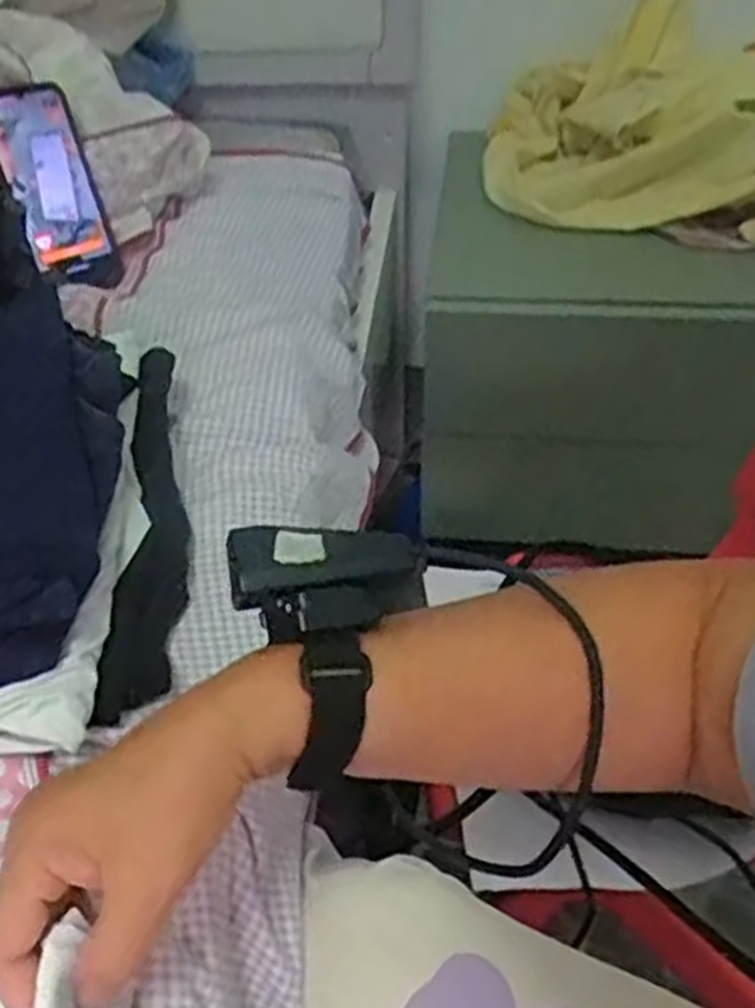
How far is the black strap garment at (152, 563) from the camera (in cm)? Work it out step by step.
Edge pixels: (169, 351), (116, 725)
Actual size: about 20.6 cm
Apparent size = sqrt((169 - 116)^2 + (725 - 351)^2) = 378 px
Focal length: about 950 px
Distance = focal length * actual size / apparent size = 950 * 20.6 / 378 = 51.8 cm
